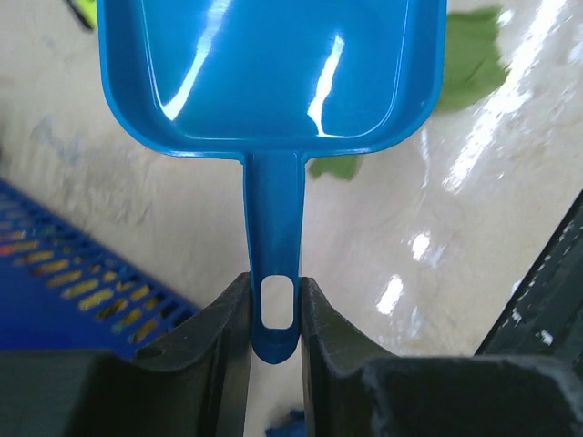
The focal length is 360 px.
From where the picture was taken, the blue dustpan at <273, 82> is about 13.7 cm away.
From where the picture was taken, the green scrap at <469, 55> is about 25.5 cm away.
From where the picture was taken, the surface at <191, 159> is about 32.1 cm away.
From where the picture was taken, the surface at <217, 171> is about 31.8 cm away.
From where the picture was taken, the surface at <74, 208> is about 35.8 cm away.
